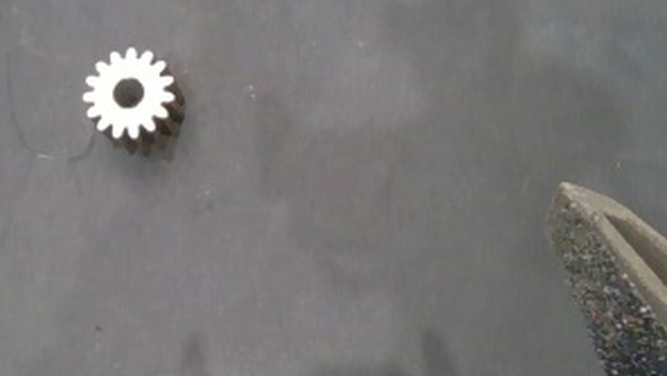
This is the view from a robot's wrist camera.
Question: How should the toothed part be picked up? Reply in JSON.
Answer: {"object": "gear", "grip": "close the fingers on opposite sides of its outer rim", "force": "gentle but firm", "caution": "avoid letting it slip on the teeth"}

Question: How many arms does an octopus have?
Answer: Eight arms

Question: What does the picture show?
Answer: A small toothed gear with a central hole lies on a plain grey surface, with part of a rough-textured gripper finger at the right edge.

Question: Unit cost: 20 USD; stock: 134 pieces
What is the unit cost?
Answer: The unit cost is 20 USD.

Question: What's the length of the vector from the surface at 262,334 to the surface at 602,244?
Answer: The distance is about 8.9 inches.

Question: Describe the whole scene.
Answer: The view looks down on a mostly bare grey surface with a few specks and faint smudges. A pale-topped gear sits near the upper left, casting a soft shadow. A finger with a dark, grainy face reaches in from the lower right.

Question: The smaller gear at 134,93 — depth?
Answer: About 12.9 inches.

